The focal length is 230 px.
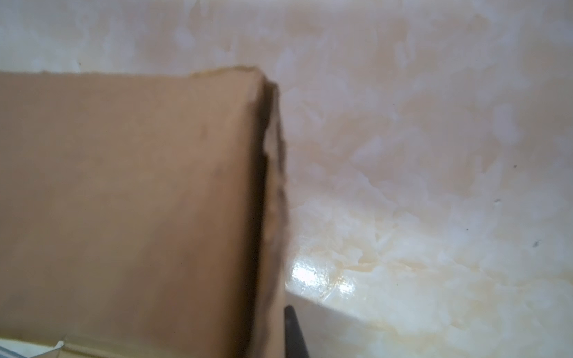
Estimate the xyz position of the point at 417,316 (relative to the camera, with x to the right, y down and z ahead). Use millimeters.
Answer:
(101, 100, 181)

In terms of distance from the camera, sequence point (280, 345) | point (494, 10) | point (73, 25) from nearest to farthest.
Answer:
point (280, 345)
point (494, 10)
point (73, 25)

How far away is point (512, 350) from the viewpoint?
17.9 centimetres

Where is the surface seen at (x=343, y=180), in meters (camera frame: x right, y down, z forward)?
(0.042, 0.002, 0.174)

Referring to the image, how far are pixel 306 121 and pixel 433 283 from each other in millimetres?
148

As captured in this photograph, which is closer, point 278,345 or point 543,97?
point 278,345

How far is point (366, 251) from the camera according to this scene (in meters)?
0.179

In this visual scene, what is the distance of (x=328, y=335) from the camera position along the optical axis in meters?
0.189

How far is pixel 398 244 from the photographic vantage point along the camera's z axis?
17.6cm

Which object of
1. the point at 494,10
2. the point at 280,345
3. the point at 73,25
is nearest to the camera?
the point at 280,345

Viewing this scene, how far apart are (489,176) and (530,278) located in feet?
0.252

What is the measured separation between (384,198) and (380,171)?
0.060 feet

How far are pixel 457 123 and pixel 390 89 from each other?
49mm

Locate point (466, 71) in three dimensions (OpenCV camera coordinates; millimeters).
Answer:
(117, -66, 160)

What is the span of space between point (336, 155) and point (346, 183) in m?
0.021

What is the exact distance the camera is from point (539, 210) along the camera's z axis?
0.166 meters

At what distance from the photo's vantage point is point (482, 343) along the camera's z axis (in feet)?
0.591

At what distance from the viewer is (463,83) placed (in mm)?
161

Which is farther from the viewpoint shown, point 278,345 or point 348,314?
point 348,314

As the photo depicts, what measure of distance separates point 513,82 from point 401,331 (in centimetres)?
18.1

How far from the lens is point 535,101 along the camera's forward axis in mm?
159

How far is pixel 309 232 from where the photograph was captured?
0.592ft
